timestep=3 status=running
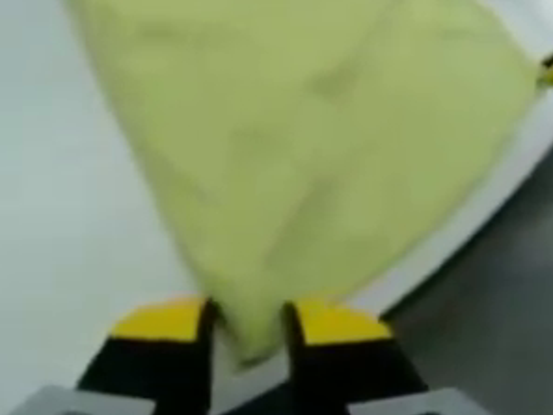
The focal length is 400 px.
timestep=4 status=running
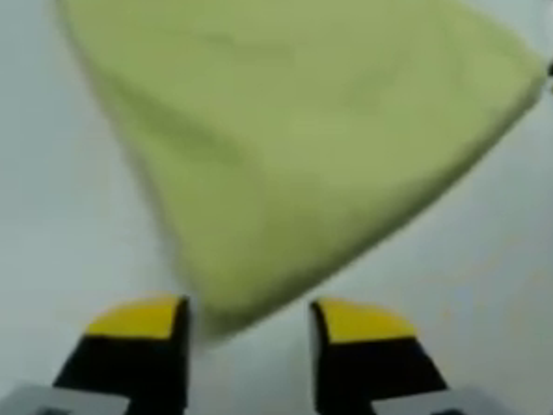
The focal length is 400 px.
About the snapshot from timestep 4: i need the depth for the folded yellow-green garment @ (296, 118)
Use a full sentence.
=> From the lens, the folded yellow-green garment @ (296, 118) is about 189 millimetres away.
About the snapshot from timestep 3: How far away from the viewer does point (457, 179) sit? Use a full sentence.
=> The distance from the camera to point (457, 179) is 207 millimetres.
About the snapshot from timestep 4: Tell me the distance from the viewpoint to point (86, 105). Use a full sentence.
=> Point (86, 105) lies at roughly 164 millimetres from the camera.
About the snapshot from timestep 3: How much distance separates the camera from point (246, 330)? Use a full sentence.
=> The distance from the camera to point (246, 330) is 132 millimetres.
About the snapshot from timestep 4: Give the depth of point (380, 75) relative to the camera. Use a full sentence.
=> Point (380, 75) is at a depth of 229 millimetres.
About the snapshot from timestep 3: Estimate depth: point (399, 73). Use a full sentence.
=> Looking through the camera, point (399, 73) is about 215 millimetres away.
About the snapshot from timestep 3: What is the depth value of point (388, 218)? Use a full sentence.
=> Judging by eye, point (388, 218) is 175 millimetres from the camera.
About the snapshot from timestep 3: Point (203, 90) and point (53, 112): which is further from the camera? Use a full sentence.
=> Comparing how far point (203, 90) and point (53, 112) are from the camera, the farther is point (203, 90).
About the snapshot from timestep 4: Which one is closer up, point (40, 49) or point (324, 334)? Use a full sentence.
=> Of point (40, 49) and point (324, 334), the shallower in depth is point (324, 334).
